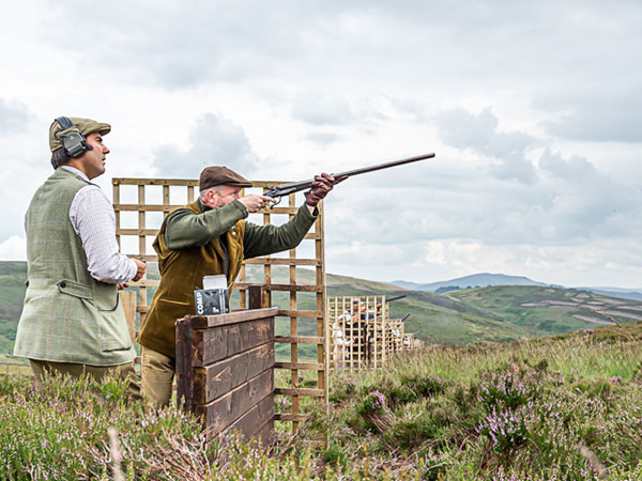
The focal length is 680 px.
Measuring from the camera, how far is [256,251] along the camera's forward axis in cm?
497

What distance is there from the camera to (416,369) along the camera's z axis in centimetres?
849

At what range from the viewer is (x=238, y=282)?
5438 mm

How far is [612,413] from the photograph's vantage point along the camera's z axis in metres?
5.19

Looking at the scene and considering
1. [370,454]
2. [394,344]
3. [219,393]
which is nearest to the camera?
[219,393]

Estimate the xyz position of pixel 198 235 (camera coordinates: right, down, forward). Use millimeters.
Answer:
(-725, -27, 4010)

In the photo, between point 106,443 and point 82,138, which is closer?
point 106,443

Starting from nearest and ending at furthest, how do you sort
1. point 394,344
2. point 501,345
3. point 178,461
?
point 178,461 → point 501,345 → point 394,344

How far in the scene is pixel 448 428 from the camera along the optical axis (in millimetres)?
5131

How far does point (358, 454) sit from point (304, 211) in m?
1.94

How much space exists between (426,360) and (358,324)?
22.2 ft

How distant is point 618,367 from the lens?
9238mm

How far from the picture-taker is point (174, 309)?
4.16 metres

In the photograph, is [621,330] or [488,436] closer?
[488,436]

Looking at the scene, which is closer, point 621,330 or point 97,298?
point 97,298

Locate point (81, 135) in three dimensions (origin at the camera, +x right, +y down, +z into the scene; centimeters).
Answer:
(-132, -58, 374)

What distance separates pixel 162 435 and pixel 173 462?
0.26 meters

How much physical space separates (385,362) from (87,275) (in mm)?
13355

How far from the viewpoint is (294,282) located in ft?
18.2

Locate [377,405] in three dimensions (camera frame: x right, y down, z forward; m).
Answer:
(0.53, 1.57, 6.47)

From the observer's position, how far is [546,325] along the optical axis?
6546 centimetres

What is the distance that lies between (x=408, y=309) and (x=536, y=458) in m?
58.0

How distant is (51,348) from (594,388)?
491cm
